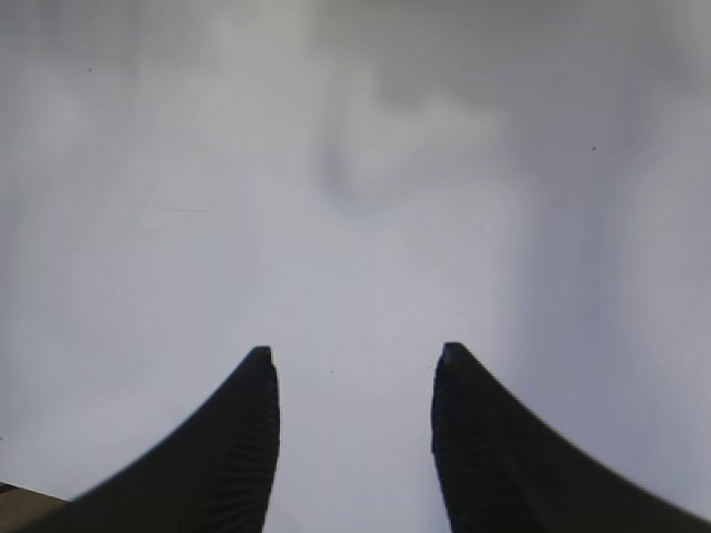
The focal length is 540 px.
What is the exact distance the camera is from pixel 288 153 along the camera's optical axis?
0.972 ft

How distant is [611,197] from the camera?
27.3 cm

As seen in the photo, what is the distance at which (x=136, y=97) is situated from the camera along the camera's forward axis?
305 mm

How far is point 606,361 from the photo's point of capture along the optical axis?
29.0 centimetres

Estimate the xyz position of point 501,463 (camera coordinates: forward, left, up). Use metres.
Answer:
(0.075, -0.020, -0.030)

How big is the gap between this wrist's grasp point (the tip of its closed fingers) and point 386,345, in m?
0.191

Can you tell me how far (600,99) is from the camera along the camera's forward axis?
0.872 feet

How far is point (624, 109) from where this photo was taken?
265 millimetres

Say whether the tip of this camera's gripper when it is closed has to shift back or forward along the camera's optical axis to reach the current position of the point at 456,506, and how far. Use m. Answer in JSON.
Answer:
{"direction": "back", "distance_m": 0.020}

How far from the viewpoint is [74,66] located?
0.308 m

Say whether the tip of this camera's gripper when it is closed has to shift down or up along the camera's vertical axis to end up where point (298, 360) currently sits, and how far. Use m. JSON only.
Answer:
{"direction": "down", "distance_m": 0.041}

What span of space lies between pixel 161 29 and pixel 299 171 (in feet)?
0.347

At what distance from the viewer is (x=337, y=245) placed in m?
0.302

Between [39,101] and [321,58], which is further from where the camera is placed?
[39,101]

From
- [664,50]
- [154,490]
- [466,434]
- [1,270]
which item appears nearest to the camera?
[154,490]

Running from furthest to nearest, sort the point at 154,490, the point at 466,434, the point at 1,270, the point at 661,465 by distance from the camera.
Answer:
1. the point at 1,270
2. the point at 661,465
3. the point at 466,434
4. the point at 154,490

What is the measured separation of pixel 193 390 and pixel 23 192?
0.511ft

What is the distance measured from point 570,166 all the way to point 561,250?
0.043 metres

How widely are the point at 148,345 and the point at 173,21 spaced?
18.8 cm

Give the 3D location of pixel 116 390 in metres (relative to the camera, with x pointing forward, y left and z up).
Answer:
(0.344, 0.151, -0.090)

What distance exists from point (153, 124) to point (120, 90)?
26 mm

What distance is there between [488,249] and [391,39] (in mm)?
119

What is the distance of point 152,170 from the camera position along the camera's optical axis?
311mm

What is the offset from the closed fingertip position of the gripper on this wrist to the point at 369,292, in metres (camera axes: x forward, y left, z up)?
(0.183, -0.008, -0.001)

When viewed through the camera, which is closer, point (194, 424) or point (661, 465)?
point (194, 424)

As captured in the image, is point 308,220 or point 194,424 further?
point 308,220

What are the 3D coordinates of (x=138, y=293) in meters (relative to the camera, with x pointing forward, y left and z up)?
(0.328, 0.131, -0.028)
